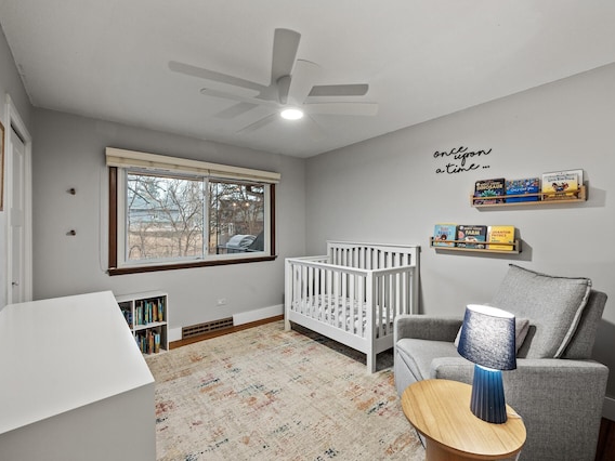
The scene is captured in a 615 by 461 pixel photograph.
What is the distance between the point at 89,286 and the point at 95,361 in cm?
228

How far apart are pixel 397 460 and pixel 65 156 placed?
3531mm

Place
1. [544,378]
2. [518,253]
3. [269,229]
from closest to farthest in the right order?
[544,378], [518,253], [269,229]

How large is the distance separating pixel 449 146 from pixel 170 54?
2351mm

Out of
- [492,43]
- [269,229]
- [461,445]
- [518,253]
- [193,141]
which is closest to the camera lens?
[461,445]

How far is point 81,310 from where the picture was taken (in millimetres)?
1841

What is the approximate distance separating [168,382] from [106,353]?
1.58m

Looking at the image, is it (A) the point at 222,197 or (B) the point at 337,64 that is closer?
(B) the point at 337,64

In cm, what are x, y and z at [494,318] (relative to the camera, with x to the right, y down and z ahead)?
(76, 36, 120)

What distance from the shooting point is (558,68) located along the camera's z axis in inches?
76.5

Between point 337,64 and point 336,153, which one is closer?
point 337,64

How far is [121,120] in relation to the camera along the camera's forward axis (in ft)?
9.87

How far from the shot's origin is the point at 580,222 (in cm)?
201

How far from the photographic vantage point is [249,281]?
3953 millimetres

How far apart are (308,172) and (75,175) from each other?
108 inches

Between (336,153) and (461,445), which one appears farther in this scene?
(336,153)

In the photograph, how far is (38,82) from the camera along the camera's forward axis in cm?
225

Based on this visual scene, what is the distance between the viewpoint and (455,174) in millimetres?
2710

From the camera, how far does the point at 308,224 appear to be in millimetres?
4530

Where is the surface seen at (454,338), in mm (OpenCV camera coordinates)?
(1076, 787, 2159)

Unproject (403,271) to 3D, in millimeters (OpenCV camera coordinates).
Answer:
(928, 390, 2862)

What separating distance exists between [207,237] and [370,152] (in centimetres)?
221

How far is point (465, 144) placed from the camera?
2.63m
